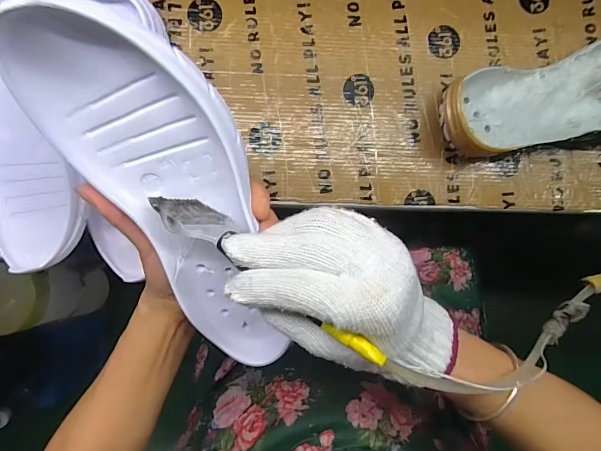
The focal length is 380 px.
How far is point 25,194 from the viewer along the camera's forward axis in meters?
0.36

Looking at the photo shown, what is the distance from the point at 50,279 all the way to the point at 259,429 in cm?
27.1

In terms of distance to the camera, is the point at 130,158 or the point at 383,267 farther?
the point at 130,158

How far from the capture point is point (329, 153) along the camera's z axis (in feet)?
1.30

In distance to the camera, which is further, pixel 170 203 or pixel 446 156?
pixel 446 156

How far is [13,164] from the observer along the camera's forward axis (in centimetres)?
36.0

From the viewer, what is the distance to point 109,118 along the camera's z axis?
235mm

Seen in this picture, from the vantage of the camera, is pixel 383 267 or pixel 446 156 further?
pixel 446 156

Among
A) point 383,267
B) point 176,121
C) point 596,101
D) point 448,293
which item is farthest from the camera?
point 448,293

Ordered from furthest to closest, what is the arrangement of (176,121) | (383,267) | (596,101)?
1. (596,101)
2. (176,121)
3. (383,267)

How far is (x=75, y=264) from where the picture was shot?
46.6 centimetres

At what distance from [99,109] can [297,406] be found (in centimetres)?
30.1

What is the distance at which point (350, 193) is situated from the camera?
395 mm

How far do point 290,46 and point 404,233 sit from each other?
0.32 m

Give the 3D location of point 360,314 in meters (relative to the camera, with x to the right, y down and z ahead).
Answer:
(0.030, 0.045, 0.192)

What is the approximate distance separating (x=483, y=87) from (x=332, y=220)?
253 mm

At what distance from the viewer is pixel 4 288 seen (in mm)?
410

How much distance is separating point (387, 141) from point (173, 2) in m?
0.25

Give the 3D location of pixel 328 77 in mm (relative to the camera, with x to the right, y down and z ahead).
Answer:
(29, -151, 391)

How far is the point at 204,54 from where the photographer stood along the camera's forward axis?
39.2 centimetres

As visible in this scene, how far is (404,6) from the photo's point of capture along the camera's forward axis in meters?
0.39

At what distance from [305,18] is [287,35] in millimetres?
25

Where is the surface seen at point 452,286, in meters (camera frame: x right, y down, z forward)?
(0.216, 0.086, 0.532)
